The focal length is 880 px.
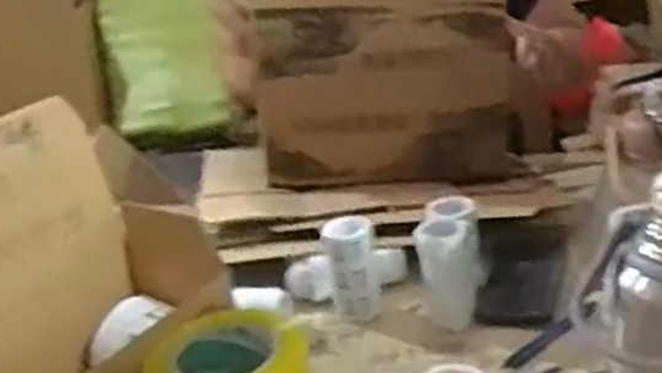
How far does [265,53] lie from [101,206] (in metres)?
0.31

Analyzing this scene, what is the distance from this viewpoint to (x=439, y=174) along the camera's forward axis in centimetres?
111.1

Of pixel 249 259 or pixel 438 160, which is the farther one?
pixel 438 160

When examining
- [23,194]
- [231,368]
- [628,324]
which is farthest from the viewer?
[23,194]

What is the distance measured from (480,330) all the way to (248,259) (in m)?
0.27

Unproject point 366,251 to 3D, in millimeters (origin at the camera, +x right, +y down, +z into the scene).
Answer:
(34, 62, 837)

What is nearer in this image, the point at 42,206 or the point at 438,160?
the point at 42,206

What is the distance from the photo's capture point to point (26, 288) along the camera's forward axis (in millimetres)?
803

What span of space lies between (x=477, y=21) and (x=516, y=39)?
0.05 metres

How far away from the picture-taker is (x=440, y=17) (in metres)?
1.06

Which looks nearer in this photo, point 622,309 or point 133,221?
point 622,309

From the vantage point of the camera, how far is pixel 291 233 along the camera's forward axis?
98.3 centimetres

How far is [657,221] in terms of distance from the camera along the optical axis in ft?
1.82

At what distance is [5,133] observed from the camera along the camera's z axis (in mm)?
750

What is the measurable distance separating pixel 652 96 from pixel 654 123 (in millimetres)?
56

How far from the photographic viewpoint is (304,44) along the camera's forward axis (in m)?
1.05

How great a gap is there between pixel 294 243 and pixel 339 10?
282mm

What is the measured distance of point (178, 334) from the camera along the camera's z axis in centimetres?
72.4

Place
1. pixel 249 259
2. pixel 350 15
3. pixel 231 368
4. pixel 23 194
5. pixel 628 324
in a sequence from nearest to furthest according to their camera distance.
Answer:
pixel 628 324 → pixel 231 368 → pixel 23 194 → pixel 249 259 → pixel 350 15

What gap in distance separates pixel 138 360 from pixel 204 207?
42.8cm

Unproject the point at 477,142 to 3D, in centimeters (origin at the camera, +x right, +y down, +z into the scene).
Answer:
(18.3, -5.5, 110.0)

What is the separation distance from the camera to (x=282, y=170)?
1084mm

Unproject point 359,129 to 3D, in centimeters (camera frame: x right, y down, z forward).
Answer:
(3.5, -6.7, 108.0)
